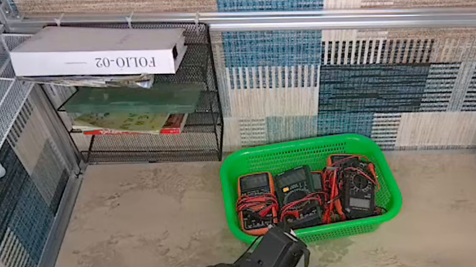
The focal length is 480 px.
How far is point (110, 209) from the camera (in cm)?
113.9
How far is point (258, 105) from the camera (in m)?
1.163
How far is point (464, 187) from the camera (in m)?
1.156
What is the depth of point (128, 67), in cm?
81.0
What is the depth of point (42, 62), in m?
0.801
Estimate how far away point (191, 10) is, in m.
0.956
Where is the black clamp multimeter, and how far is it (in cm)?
(357, 178), 99.7 cm
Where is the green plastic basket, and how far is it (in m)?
(310, 151), 1.144 m
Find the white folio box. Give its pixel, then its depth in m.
(144, 50), 0.803 m
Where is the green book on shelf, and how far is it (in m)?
(114, 98), 1.010 m
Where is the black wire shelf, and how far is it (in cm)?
(176, 115), 106.6 cm
